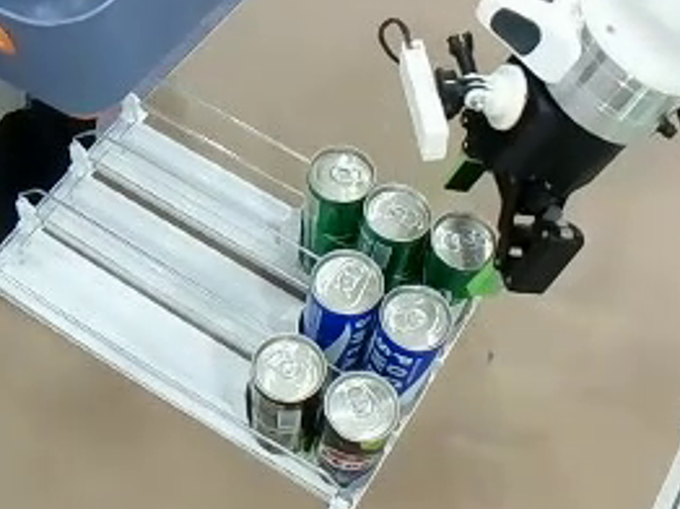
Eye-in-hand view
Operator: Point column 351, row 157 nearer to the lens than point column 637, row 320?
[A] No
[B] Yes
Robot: B
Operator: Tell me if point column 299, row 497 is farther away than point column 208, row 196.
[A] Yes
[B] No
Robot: B
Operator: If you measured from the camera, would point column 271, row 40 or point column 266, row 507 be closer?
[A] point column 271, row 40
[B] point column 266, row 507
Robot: B
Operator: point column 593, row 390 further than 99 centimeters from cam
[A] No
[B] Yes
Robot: A
